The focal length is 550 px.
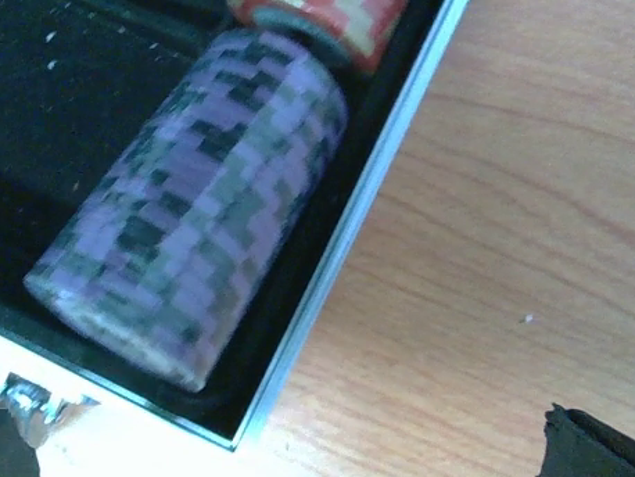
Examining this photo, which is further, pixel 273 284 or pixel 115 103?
pixel 115 103

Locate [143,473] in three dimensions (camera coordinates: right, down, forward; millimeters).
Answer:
(-51, 69, 155)

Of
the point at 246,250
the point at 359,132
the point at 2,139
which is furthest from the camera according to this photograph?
the point at 2,139

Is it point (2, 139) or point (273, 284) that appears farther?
point (2, 139)

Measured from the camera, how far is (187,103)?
0.114 meters

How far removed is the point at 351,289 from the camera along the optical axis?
0.512 ft

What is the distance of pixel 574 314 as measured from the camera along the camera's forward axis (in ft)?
0.510

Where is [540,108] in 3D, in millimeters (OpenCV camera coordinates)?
(62, -36, 157)

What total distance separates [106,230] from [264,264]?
0.033m

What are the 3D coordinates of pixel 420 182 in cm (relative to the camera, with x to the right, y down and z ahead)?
(2.9, -1.6, 15.7)

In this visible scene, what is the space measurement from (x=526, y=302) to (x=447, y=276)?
0.075 ft

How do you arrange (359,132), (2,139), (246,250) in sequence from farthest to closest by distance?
(2,139) → (359,132) → (246,250)

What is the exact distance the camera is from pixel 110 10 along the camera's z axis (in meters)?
0.149

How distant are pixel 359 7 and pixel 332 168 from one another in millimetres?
36

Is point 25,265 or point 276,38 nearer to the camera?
point 276,38

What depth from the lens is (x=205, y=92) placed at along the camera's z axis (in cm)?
11.4

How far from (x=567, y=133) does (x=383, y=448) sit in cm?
10.3

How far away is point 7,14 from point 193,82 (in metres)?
0.081

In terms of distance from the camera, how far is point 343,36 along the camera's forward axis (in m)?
0.120

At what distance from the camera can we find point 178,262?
10.1 centimetres

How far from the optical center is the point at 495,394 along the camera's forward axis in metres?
0.155

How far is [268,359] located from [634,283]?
0.105 meters

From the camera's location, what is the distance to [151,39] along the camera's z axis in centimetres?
15.3
